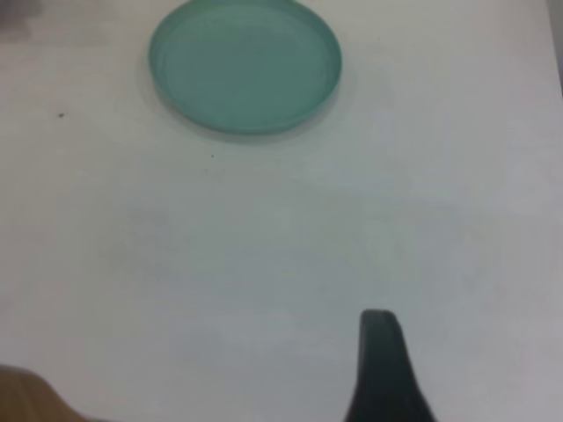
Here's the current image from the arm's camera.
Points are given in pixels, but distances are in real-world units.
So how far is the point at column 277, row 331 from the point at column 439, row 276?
6.0 inches
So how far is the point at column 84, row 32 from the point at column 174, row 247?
11.6 inches
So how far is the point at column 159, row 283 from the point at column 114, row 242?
2.3 inches
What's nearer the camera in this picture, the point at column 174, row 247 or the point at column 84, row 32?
the point at column 174, row 247
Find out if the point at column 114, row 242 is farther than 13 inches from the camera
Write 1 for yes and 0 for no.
1
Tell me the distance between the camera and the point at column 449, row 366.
17.1 inches
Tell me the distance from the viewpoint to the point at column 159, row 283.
17.8 inches
